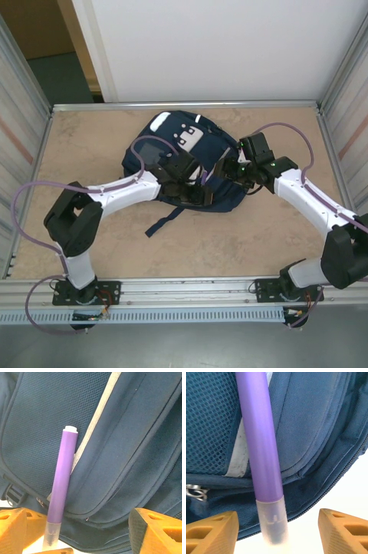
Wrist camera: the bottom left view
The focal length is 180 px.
To center on the bag at <138, 411>, the arm must translate right.
To face the bag at <138, 411> head-on, the arm should shift in its camera frame up.
The off-center distance of the purple pen at <60, 481> from the gripper centerline is 0.019 metres to the left.
